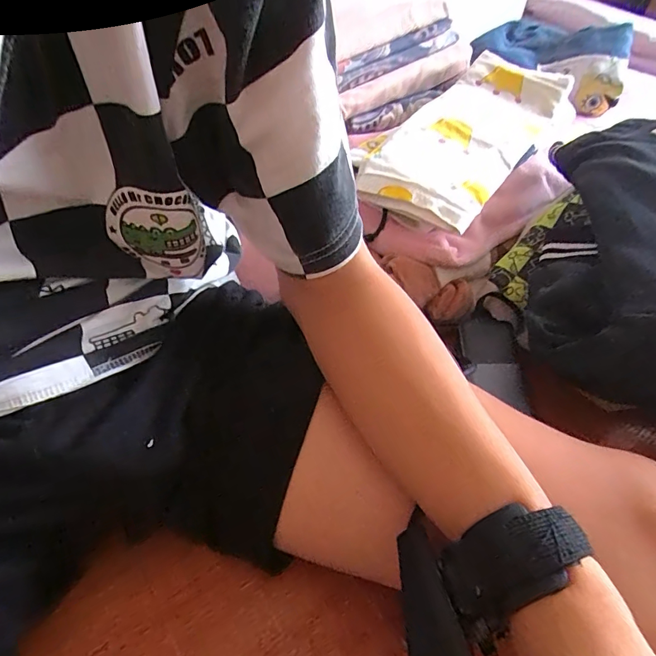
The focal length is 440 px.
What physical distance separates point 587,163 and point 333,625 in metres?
0.48

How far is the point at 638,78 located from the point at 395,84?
58.1 cm

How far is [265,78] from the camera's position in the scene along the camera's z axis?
22.4cm

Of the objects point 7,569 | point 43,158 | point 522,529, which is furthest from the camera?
point 7,569

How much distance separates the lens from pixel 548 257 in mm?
420

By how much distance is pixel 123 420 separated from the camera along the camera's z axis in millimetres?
272

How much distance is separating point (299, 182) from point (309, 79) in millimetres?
51

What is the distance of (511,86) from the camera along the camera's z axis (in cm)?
55.5

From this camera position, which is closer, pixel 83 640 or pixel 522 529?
pixel 522 529

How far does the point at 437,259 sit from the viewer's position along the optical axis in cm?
44.9

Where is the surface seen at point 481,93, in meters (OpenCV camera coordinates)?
(0.192, -0.293, 0.555)

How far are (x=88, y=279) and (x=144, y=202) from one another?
0.07 m

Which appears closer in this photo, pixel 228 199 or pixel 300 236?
pixel 300 236

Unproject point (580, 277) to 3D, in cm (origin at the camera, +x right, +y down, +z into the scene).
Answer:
(22.3, -4.4, 39.1)

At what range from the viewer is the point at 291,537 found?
293mm

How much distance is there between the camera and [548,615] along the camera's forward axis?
171mm

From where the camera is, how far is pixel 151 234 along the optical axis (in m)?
0.28

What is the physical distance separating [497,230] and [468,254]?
7.7 centimetres

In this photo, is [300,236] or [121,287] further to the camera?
[121,287]

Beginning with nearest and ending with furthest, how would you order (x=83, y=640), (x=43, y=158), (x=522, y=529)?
(x=522, y=529) < (x=43, y=158) < (x=83, y=640)

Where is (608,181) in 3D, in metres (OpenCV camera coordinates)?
(0.269, -0.141, 0.425)

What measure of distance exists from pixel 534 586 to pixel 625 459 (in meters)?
0.13

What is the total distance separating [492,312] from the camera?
0.49 m
